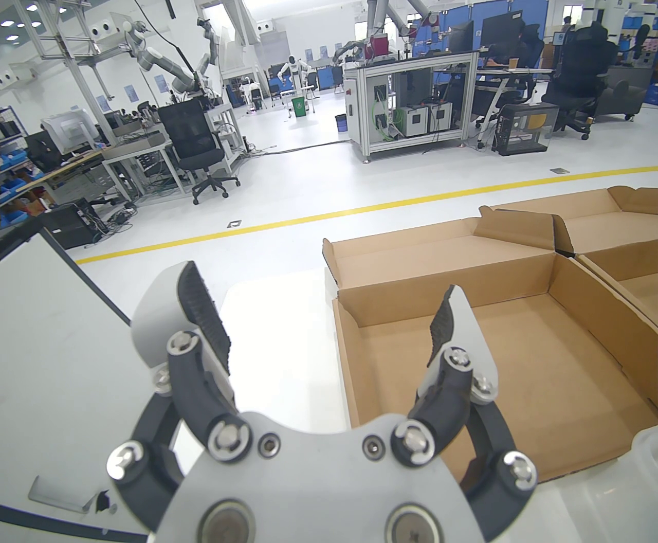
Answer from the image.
[request] What's the depth to the spot at pixel <176, 119>? Give it in m. Use a full sentence.
[reply] The range from the camera to the spot at pixel <176, 119> is 2.61 m.
[request] depth of the spot at pixel <366, 189>
Give it in m. Use a full sentence.
[reply] Relative to the camera, the spot at pixel <366, 189> sits at a depth of 2.38 m.
[request] Quick one: how much further out is the spot at pixel <297, 23> than the spot at pixel <521, 55>? Give it in m. Use a full sentence.
[reply] The depth offset of the spot at pixel <297, 23> relative to the spot at pixel <521, 55> is 2.31 m.
[request] what is distance of the spot at pixel <183, 84> to the camera
Give it in m. Use a full sentence.
[reply] The spot at pixel <183, 84> sits 2.81 m from the camera.
[request] the depth at the spot at pixel <311, 152>? Give it in m. Use a full sentence.
[reply] Along the camera's viewing axis, the spot at pixel <311, 152> is 3.58 m out.
[request] Distance of the spot at pixel <226, 56> from camera < 3 m?
[reply] No
[request] What is the Euclidean distance between the spot at pixel <226, 56> and the spot at pixel <297, 23>? Give it in m. Use a full sentence.
[reply] The distance from the spot at pixel <226, 56> to the spot at pixel <297, 23> is 2.08 m.
